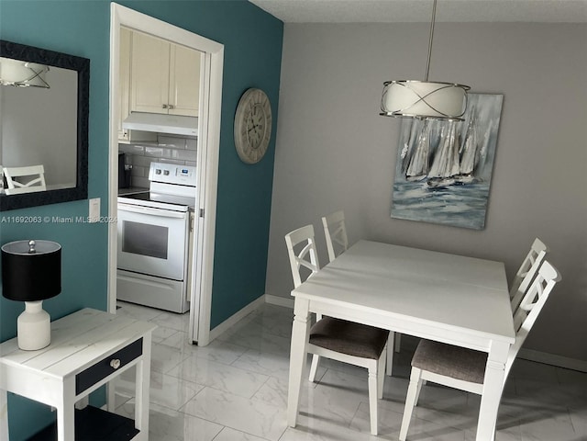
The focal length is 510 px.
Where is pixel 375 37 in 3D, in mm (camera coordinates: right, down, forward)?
(602, -1342, 3709)

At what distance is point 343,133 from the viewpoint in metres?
3.91

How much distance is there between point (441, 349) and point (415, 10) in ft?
6.98

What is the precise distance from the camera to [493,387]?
2191mm

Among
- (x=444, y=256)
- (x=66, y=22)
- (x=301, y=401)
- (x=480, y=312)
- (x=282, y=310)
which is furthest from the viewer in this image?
(x=282, y=310)

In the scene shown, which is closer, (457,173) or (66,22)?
(66,22)

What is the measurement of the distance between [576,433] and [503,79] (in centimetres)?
223

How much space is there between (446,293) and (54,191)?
1917 mm

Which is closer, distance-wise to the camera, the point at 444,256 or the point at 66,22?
the point at 66,22

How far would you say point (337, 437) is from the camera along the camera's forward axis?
2.58m

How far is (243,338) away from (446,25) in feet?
8.60

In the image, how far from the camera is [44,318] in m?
1.90

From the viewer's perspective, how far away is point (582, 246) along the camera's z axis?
11.2 ft

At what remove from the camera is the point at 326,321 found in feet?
9.36

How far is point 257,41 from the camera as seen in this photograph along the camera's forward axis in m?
3.55

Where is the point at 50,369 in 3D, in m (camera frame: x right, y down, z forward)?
(-0.85, 0.52, 1.76)

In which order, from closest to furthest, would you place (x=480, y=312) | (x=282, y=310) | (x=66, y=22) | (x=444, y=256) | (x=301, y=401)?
(x=66, y=22) → (x=480, y=312) → (x=301, y=401) → (x=444, y=256) → (x=282, y=310)

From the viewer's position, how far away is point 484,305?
2482mm

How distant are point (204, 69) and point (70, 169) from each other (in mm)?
1262

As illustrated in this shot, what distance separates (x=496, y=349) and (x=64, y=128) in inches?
79.6

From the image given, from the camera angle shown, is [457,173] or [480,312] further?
[457,173]

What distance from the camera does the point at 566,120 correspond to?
335 centimetres

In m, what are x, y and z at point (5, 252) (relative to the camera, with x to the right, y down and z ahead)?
(-1.04, 0.11, 1.83)
